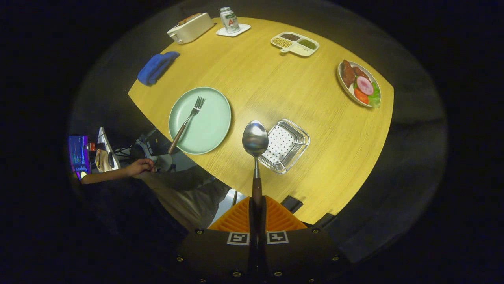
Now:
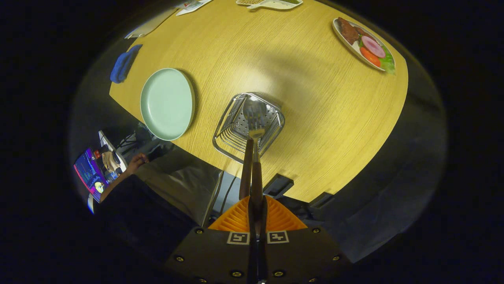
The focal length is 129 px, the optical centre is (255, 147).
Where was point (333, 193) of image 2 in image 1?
[334, 214]
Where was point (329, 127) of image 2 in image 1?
[331, 155]
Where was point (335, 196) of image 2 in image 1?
[336, 216]
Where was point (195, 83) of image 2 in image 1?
[232, 108]
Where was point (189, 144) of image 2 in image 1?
[210, 163]
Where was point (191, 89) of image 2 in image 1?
[230, 112]
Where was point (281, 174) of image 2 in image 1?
[292, 196]
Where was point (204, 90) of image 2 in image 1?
[238, 117]
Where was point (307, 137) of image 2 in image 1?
[314, 163]
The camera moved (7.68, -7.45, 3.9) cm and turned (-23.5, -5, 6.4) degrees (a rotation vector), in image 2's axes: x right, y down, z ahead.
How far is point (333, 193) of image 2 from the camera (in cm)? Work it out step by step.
Match in image 1: (334, 214)
Lens distortion: too large to triangulate
Estimated depth ≈ 31.9 cm
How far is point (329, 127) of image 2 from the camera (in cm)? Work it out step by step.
Match in image 1: (331, 155)
Lens distortion: too large to triangulate
Estimated depth ≈ 23.7 cm
